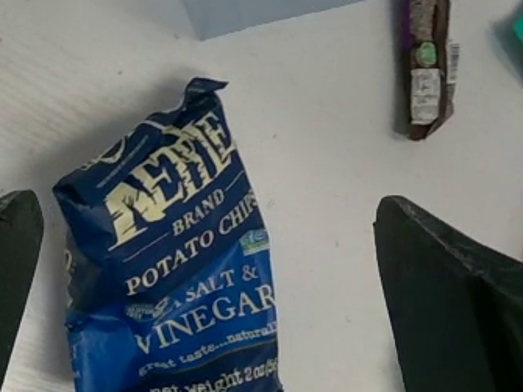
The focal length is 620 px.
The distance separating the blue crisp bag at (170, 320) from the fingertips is twenty-one centimetres.
